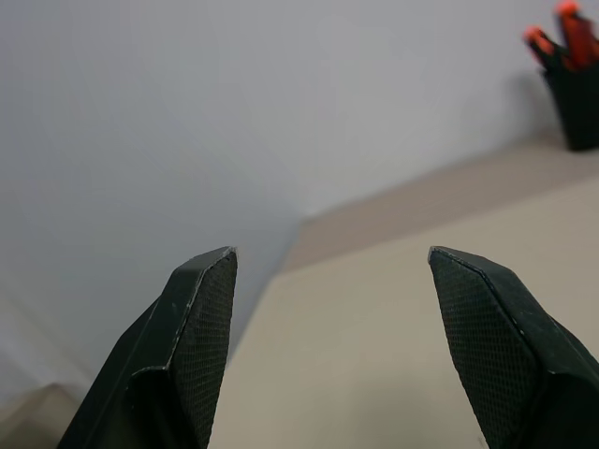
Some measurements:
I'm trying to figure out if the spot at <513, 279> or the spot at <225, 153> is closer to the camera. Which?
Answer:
spot at <513, 279>
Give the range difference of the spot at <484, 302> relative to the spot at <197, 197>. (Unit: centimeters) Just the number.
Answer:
-70.4
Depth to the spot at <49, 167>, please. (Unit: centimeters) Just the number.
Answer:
79.1
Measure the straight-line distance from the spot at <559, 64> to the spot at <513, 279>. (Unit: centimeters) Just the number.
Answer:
51.4
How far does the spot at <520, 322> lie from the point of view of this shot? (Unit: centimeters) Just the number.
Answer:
6.4
